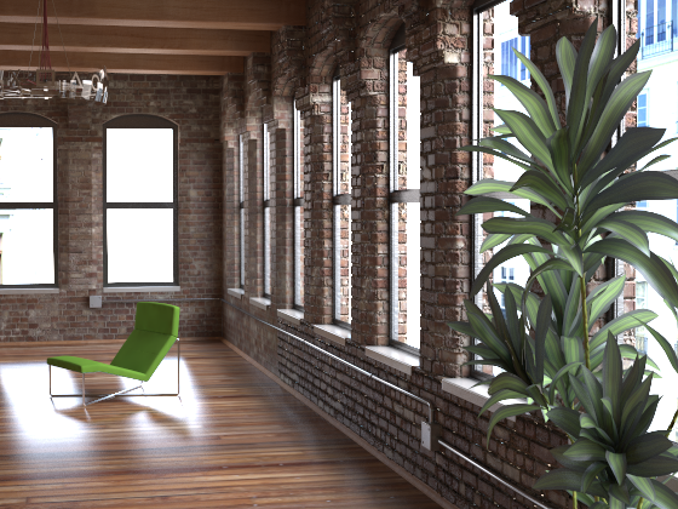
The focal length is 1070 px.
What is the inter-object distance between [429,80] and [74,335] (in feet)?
26.9

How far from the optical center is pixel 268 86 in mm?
10173

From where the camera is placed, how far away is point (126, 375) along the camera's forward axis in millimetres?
8992

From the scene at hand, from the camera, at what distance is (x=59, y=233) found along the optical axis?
42.7 feet

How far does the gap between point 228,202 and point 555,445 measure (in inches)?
349

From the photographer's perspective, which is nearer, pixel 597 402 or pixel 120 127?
pixel 597 402

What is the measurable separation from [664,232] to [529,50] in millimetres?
2570

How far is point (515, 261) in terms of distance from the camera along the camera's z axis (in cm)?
538

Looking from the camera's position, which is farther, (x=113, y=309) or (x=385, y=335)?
(x=113, y=309)

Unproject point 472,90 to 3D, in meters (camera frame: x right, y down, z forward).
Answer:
(0.72, -0.89, 5.84)

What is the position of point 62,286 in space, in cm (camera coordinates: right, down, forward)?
(-341, 40, 1305)

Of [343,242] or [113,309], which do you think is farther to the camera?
[113,309]

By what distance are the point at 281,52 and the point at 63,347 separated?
5.55 metres

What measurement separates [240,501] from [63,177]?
795cm

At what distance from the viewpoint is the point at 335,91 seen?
28.4ft

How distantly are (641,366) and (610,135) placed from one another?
0.62 meters

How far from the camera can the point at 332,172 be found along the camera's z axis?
871cm

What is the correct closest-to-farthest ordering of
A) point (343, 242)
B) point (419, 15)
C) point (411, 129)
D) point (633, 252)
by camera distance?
point (633, 252)
point (419, 15)
point (411, 129)
point (343, 242)

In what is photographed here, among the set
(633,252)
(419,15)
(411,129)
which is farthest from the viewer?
(411,129)

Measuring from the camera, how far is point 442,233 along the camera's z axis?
19.5ft

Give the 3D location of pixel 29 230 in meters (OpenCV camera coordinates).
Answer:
(-3.81, -0.29, 13.02)

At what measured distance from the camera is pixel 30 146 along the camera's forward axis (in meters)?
13.0

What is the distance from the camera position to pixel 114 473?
6.53 metres
